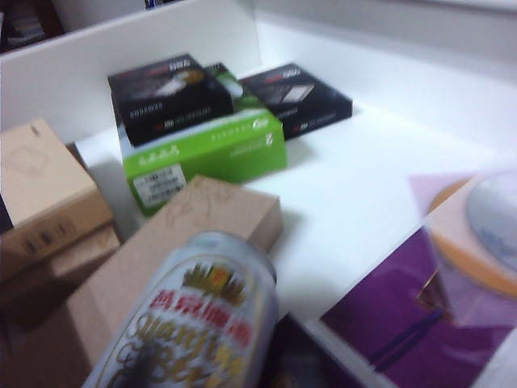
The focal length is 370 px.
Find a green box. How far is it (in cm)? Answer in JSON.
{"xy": [211, 154], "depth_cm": 31.2}
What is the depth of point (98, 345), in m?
0.203
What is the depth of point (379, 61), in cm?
37.1
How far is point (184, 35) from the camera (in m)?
0.466
